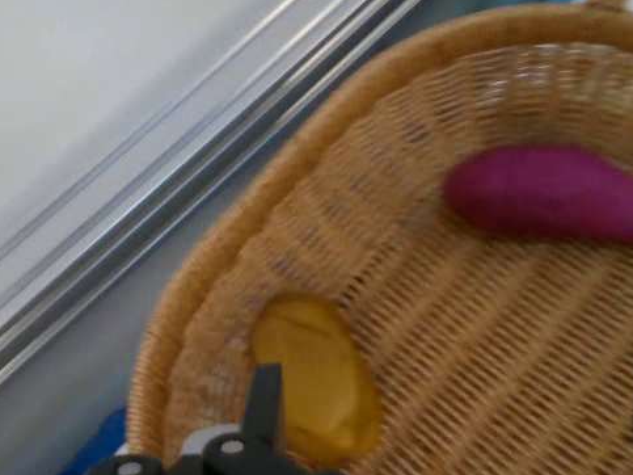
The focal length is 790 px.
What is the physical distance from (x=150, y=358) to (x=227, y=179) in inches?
8.88

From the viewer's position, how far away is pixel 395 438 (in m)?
0.40

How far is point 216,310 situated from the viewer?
16.03 inches

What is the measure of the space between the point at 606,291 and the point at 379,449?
0.465 ft

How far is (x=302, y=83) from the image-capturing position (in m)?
0.57

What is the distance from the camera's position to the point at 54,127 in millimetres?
547

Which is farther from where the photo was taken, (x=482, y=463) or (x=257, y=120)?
(x=257, y=120)

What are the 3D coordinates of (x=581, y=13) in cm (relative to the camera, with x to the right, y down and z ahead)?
(13.6, -11.5, 41.3)

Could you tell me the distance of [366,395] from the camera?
1.211ft

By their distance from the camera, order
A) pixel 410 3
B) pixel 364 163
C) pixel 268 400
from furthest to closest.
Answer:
pixel 410 3 > pixel 364 163 > pixel 268 400

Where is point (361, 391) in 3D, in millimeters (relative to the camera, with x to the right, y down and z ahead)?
(21, 72, 367)

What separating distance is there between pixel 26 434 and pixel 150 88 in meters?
0.29

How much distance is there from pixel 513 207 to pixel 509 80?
0.273 ft

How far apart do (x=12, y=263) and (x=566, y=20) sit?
37.1 centimetres

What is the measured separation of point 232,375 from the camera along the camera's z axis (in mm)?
419

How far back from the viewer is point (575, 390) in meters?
0.39

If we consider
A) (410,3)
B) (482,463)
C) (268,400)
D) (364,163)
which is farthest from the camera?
(410,3)

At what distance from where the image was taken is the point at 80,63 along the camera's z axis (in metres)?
0.54

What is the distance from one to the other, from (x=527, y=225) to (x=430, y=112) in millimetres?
89

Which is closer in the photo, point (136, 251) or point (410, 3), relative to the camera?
point (136, 251)

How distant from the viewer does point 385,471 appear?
0.39 m

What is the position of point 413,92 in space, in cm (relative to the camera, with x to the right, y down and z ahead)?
(5.4, -8.0, 44.1)

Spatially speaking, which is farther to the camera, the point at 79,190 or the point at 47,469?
the point at 47,469
